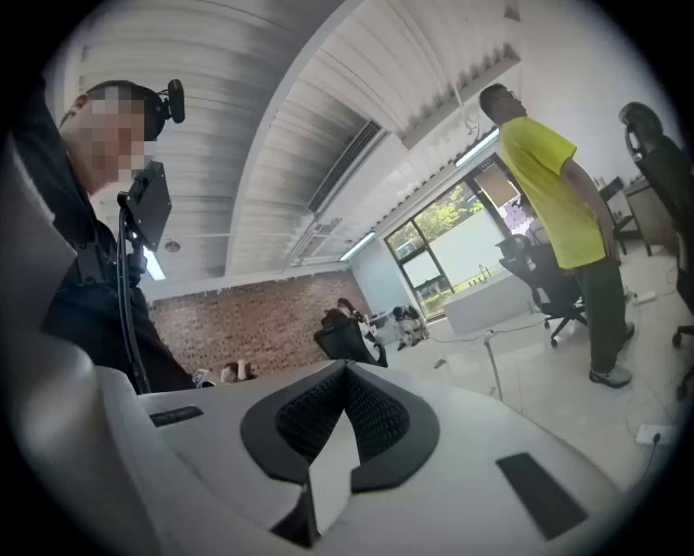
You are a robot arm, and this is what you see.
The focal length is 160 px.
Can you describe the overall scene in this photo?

This is a tilted fisheye view of a bright indoor room with office chairs, a tiled floor and large windows. One person stands on the right, while another with a blurred face and a head-mounted device is close to the camera on the left. Part of a pale gripper or device with dark textured jaws fills the bottom of the view.

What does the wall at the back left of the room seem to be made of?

It seems to be made of brick.

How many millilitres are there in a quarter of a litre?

250 millilitres

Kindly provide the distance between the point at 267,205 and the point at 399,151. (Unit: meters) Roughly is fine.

2.9

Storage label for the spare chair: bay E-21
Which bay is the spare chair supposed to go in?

The spare chair should go in bay E-21.

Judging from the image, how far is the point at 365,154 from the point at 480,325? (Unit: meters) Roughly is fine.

4.2

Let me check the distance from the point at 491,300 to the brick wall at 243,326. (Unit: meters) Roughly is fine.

6.2

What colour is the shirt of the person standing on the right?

The shirt is bright yellow.

